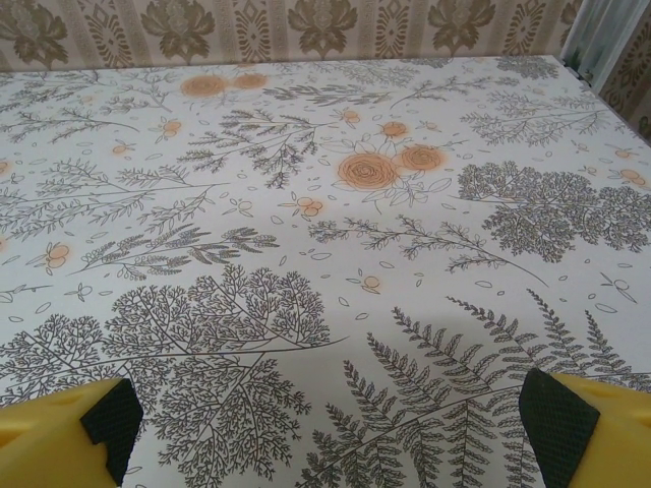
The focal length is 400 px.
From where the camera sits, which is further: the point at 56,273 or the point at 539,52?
the point at 539,52

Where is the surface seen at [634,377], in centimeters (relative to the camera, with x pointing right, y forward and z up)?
(13.7, 17.6, -6.0)

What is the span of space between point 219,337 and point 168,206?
0.336 ft

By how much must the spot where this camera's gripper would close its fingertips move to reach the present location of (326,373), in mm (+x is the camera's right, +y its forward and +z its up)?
(-2, 84, -22)

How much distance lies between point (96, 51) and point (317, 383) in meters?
0.41

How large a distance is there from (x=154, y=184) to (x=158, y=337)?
117 mm

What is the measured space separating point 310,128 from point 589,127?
221 mm

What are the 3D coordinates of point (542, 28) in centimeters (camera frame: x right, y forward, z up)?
(22.5, 41.3, 22.6)

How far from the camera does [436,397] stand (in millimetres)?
170

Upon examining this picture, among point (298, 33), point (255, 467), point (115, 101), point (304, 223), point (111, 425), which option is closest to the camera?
point (111, 425)

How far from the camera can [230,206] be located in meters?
0.25

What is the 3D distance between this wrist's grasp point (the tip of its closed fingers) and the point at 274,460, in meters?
0.08

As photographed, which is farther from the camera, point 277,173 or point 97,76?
point 97,76

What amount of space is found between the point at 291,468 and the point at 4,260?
19.5 centimetres

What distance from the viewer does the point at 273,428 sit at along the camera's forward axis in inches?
6.34

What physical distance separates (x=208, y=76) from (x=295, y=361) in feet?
0.95

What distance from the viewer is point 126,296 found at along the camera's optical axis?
20.3 cm

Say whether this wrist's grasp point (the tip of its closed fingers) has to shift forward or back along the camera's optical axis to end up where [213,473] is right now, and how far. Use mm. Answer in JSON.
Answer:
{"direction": "forward", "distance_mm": 57}

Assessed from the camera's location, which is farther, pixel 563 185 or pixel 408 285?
pixel 563 185

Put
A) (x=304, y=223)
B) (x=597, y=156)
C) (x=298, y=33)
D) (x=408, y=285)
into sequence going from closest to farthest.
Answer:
(x=408, y=285) → (x=304, y=223) → (x=597, y=156) → (x=298, y=33)

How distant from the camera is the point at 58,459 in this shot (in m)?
0.07

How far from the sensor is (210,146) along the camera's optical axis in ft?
0.95

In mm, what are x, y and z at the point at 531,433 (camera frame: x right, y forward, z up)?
(47, 91, -44)

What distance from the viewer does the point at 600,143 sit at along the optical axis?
29.8cm

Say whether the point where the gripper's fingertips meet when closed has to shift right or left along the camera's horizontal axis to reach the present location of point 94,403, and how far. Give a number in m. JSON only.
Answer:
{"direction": "left", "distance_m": 0.047}

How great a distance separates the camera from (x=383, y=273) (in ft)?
0.70

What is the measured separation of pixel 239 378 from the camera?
0.573 feet
